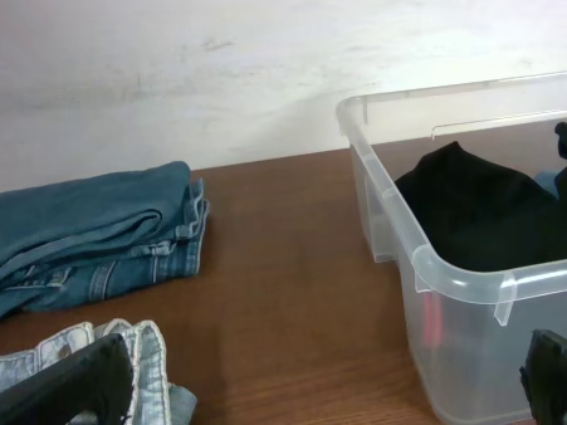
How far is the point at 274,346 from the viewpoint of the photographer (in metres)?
0.32

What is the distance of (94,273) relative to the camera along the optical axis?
1.235 feet

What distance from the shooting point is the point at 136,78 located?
1.858 ft

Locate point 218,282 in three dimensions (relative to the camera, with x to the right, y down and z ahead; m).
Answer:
(-0.060, 0.066, 0.395)

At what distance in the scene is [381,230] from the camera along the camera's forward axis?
0.36m

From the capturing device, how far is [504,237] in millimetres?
285

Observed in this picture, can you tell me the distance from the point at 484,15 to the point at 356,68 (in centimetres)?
19.7

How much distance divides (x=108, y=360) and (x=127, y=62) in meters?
0.54

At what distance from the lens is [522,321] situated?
17.4 centimetres

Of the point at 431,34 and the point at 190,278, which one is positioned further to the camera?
the point at 431,34

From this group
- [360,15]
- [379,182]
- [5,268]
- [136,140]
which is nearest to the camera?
[379,182]

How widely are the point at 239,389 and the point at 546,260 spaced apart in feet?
0.75

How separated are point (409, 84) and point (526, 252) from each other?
15.26 inches

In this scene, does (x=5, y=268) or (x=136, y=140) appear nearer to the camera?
(x=5, y=268)

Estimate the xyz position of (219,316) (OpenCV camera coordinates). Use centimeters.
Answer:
(-5.3, 8.8, 35.4)

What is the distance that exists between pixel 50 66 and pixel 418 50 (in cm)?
48.9

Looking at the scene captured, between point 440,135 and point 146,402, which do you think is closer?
point 146,402

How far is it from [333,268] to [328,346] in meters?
0.09

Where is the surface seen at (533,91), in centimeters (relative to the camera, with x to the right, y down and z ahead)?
(24.8, -12.1, 37.6)

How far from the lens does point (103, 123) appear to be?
59.4cm

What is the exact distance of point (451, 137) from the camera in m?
0.40

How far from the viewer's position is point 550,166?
1.369ft

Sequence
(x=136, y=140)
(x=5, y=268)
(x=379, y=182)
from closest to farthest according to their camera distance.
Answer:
(x=379, y=182)
(x=5, y=268)
(x=136, y=140)
